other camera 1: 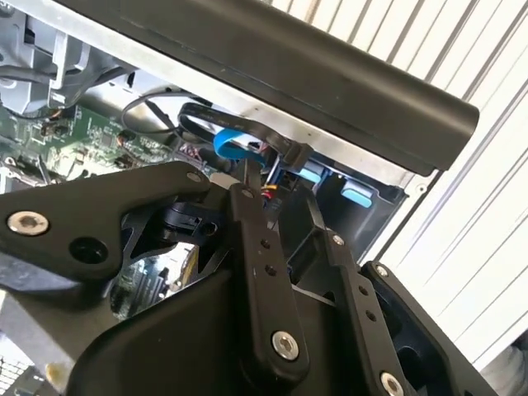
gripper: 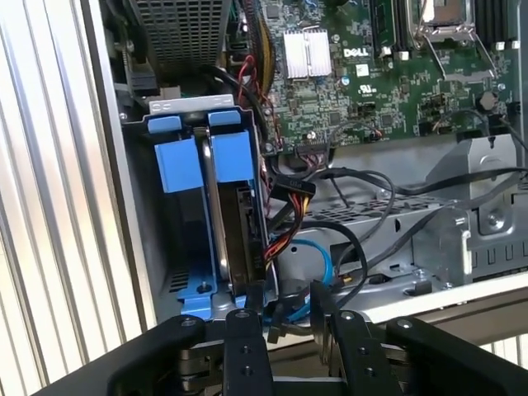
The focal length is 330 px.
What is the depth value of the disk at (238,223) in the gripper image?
From the lens, the disk at (238,223) in the gripper image is about 0.189 m away.

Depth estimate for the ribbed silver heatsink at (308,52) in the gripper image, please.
The camera sees the ribbed silver heatsink at (308,52) in the gripper image at a depth of 0.315 m.

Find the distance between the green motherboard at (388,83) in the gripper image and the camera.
The camera depth at the green motherboard at (388,83) in the gripper image is 0.341 m.

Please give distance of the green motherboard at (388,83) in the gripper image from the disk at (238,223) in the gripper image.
In the real scene, the green motherboard at (388,83) in the gripper image and the disk at (238,223) in the gripper image are separated by 0.251 m, point to point.

